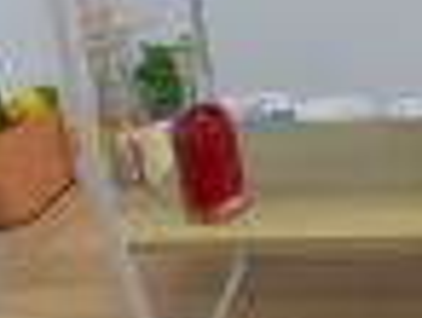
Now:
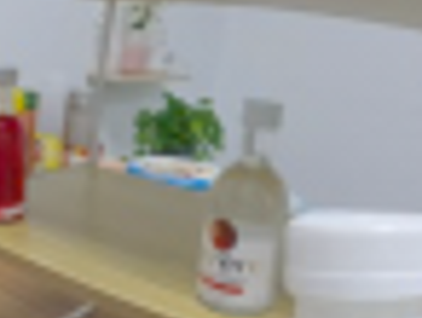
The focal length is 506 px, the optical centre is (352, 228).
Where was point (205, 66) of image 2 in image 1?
[156, 6]
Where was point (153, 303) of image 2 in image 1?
out of view
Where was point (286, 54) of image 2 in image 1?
out of view
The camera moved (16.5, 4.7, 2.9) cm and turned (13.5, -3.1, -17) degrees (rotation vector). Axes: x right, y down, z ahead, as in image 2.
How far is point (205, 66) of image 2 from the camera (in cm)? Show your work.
In image 1: (156, 6)
Lens distortion: too large to triangulate
Depth ≈ 201.4 cm
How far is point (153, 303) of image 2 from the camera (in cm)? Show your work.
In image 1: out of view, so can't triangulate
Depth ≈ 22.6 cm
